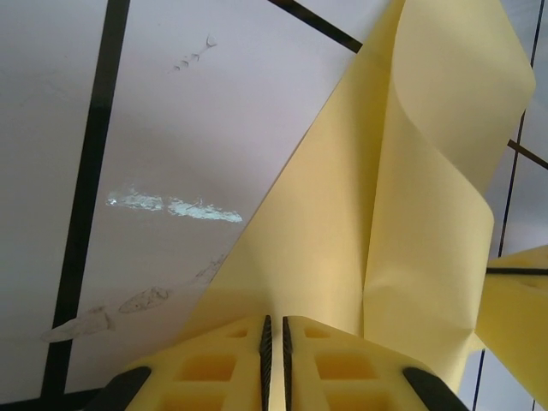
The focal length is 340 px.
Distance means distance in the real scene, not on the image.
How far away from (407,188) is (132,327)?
0.081 m

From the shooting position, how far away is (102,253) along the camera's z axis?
0.228 ft

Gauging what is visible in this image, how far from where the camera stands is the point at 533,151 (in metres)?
0.196

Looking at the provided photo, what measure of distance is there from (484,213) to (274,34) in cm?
7.4

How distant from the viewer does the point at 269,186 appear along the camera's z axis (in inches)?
3.61

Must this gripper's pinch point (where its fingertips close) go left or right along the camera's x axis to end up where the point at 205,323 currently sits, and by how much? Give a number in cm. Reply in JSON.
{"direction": "left", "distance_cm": 1.8}

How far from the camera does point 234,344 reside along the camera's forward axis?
0.240ft

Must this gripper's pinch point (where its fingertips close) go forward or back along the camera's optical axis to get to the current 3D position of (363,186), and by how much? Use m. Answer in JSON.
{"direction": "forward", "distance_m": 0.020}

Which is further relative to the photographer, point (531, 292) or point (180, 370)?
point (531, 292)

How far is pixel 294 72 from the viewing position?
0.093 metres

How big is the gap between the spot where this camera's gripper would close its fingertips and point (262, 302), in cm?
0.9

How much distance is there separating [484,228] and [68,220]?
0.332ft

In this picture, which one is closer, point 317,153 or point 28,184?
point 28,184

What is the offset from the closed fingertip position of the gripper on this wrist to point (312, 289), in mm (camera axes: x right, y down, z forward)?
(11, -9, 11)

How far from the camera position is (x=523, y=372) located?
0.091 metres

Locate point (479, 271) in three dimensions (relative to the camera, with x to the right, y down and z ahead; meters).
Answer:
(0.057, 0.017, 0.092)

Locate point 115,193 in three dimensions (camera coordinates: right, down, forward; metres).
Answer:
(-0.033, -0.003, 0.070)

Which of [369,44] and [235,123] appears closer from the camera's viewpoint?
[235,123]

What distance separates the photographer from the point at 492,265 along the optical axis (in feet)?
0.346

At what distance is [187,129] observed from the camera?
7.7 cm

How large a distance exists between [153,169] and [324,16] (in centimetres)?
6.7

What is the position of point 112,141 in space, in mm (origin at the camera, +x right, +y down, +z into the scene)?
(-33, -13, 69)

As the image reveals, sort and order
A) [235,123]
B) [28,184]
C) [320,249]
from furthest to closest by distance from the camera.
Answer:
[320,249], [235,123], [28,184]

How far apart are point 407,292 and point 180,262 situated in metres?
0.069

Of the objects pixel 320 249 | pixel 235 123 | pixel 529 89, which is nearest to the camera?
pixel 235 123

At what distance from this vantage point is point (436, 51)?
130mm
